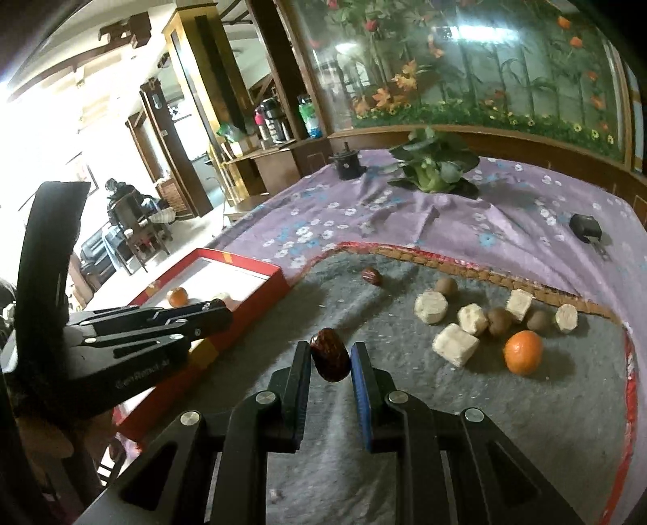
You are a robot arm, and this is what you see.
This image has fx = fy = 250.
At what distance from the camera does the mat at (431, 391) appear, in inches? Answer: 6.4 inches
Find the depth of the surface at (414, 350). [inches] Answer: 7.6 inches
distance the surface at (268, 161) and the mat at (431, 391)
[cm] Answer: 178.3 centimeters
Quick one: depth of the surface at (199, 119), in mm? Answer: 1743 millimeters
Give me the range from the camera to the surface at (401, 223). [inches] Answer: 13.5 inches
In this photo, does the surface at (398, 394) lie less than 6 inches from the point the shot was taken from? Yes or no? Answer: yes
